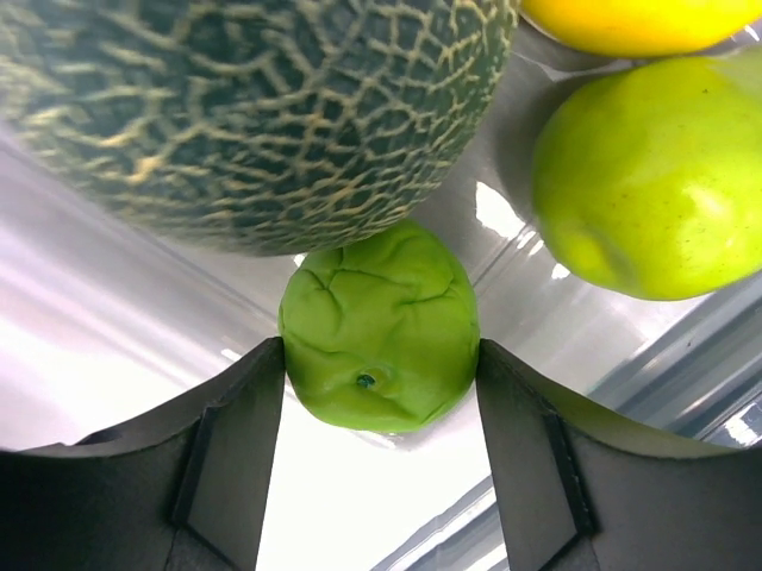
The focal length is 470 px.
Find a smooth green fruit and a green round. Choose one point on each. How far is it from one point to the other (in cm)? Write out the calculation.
Smooth green fruit: pixel (379, 320), depth ~ 12.5 cm
Green round: pixel (260, 127), depth ~ 6.5 cm
Gap across the image ~ 3.4 cm
Depth gap = 12.5 - 6.5 = 6.0 cm
Straight-line distance = sqrt(gap across the image**2 + depth gap**2) = sqrt(3.4**2 + 6.0**2) = 6.9 cm
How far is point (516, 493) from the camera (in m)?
0.104
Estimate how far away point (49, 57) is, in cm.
6.2
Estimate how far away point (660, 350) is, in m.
0.215
